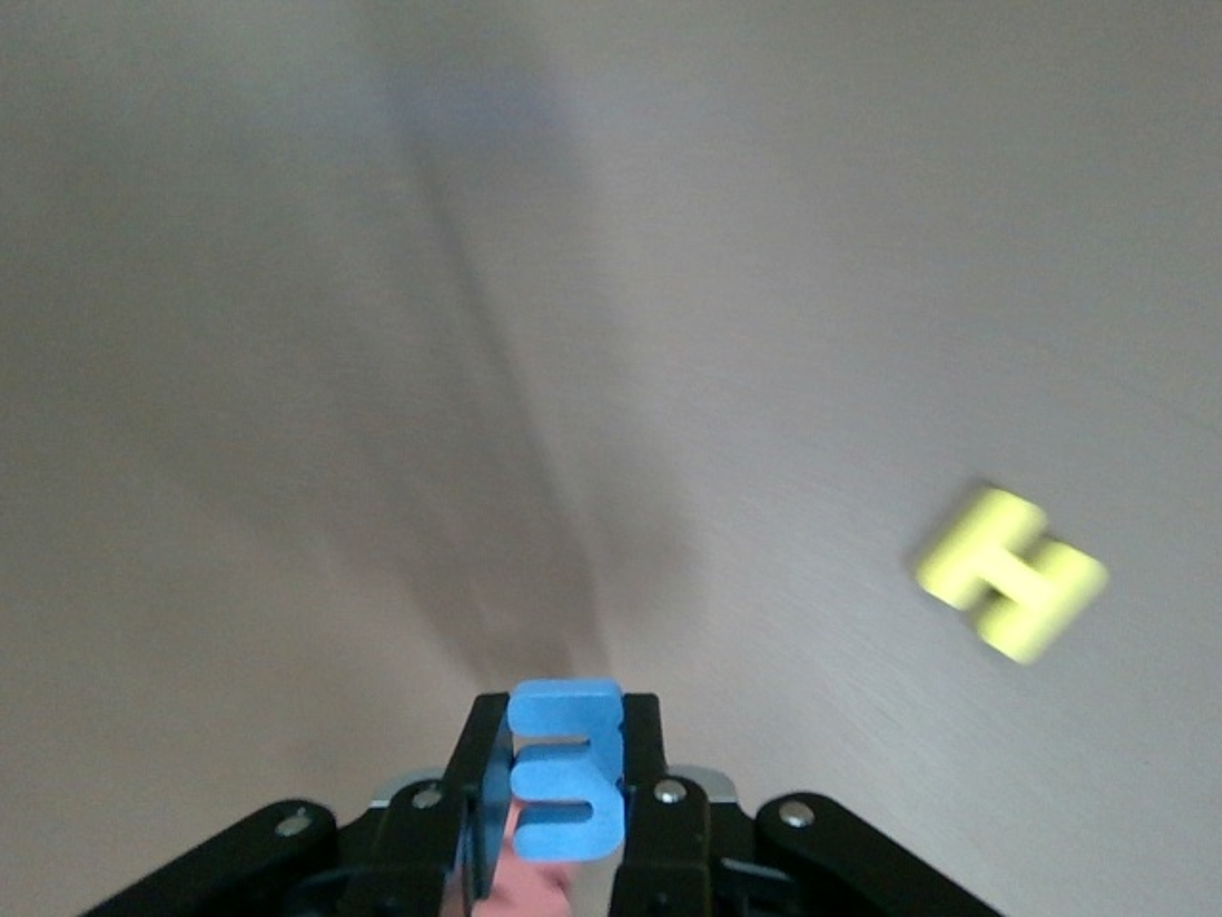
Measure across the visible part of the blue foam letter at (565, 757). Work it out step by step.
True size ≈ 3.4 cm
Endpoints: (564, 681), (567, 860)
Size in the image = √((567 − 564)² + (860 − 681)²) = 179 px
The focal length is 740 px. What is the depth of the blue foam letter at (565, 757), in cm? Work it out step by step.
Depth = focal length × true size / size in the image = 740 × 3.4 / 179 = 14.1 cm
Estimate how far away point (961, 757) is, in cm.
19.2
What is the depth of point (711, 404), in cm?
18.6
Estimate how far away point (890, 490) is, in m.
0.19
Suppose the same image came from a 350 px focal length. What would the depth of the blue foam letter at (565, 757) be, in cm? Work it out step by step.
Depth = focal length × true size / size in the image = 350 × 3.4 / 179 = 6.6 cm
